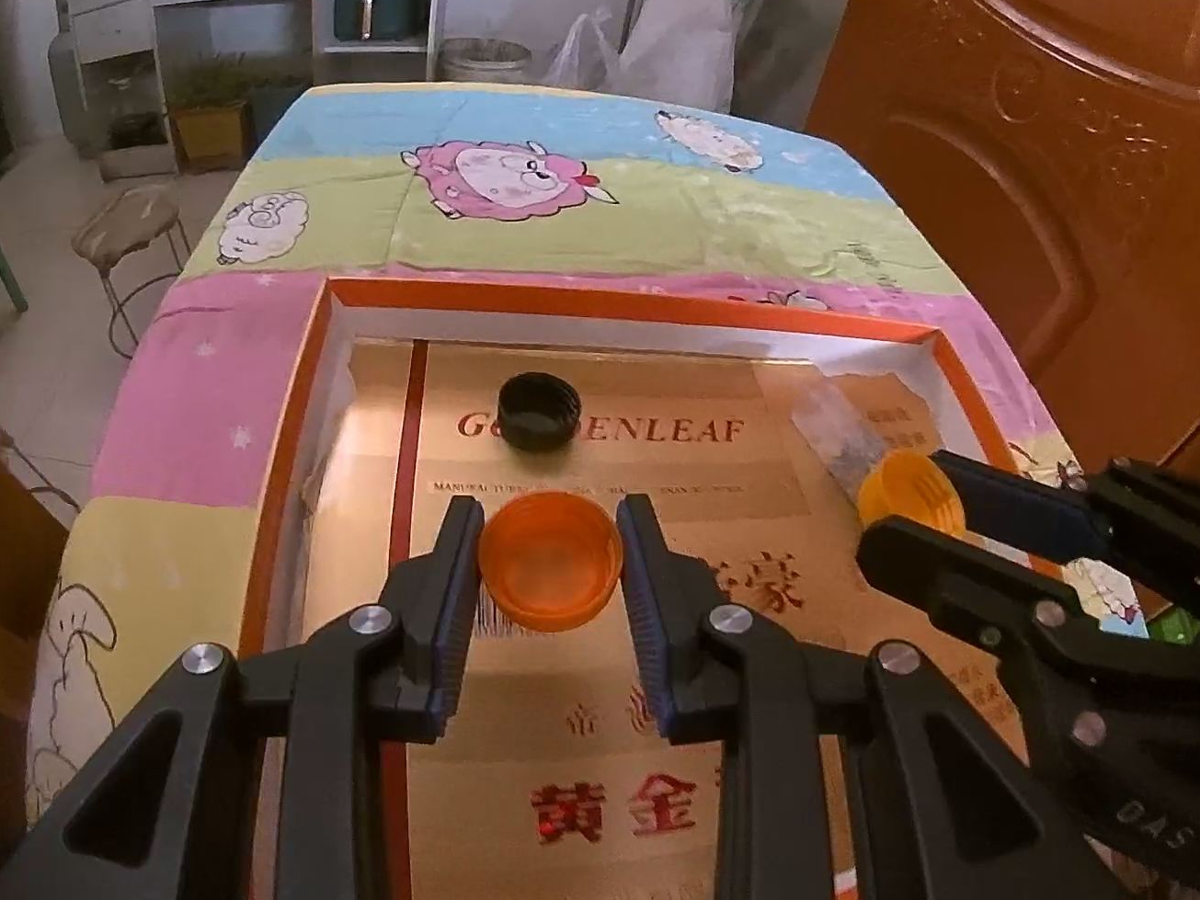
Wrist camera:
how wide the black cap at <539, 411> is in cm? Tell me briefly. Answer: About 3.1 centimeters across.
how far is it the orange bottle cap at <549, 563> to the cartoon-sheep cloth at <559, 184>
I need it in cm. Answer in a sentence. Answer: I get 28.0 centimeters.
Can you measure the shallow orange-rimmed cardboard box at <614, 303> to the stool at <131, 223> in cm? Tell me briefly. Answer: Best guess: 107.4 centimeters.
